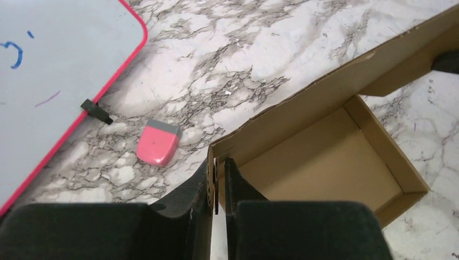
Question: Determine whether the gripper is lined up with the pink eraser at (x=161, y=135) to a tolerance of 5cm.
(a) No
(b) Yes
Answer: (a)

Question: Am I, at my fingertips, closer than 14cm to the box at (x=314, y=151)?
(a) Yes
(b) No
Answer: (b)

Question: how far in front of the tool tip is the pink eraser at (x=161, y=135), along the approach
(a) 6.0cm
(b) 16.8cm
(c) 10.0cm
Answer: (c)

